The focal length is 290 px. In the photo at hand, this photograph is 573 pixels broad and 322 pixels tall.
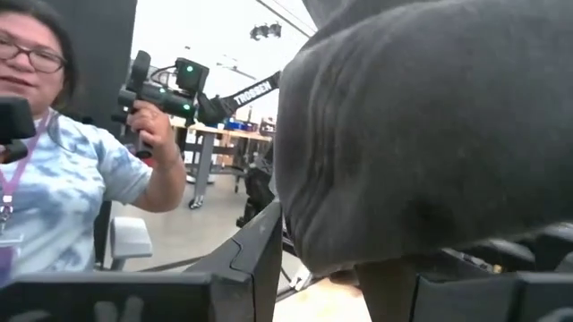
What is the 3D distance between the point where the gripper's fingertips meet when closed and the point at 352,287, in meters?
0.493

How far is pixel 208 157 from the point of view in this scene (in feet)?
11.760

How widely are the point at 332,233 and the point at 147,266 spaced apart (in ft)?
7.618

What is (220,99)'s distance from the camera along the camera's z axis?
2.086 feet

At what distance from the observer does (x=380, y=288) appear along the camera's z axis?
7.6 centimetres

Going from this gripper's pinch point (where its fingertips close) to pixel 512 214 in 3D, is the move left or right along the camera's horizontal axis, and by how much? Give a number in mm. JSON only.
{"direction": "right", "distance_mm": 41}

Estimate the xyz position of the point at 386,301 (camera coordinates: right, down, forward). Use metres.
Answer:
(0.025, 0.035, 0.073)

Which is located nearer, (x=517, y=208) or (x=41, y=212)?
(x=517, y=208)

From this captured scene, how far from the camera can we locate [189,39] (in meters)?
4.230

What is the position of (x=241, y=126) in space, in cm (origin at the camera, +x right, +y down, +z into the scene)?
(-60.0, -46.7, 379.1)

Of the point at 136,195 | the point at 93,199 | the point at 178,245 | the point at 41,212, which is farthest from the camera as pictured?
the point at 178,245

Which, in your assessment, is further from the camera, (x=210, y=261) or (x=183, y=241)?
(x=183, y=241)

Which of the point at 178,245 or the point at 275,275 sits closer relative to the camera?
the point at 275,275

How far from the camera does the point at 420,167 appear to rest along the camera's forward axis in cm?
7.2

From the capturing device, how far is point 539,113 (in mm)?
63

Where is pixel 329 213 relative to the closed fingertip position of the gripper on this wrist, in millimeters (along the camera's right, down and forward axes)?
(2, -4, -26)

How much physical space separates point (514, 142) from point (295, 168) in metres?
0.056

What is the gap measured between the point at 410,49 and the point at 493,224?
0.046m

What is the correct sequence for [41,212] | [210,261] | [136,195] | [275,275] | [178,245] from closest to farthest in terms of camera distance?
[210,261] → [275,275] → [41,212] → [136,195] → [178,245]

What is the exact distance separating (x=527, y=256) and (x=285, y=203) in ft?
3.148

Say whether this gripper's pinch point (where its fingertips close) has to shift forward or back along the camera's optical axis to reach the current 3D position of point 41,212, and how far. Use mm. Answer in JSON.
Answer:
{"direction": "forward", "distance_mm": 431}

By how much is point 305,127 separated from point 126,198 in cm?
78.3

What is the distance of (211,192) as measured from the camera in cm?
441.8

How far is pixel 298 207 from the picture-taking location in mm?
92

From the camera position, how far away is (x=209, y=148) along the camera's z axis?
11.752 feet

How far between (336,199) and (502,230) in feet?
0.130

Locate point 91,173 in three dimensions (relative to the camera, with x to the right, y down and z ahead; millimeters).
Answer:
(-449, 25, 661)
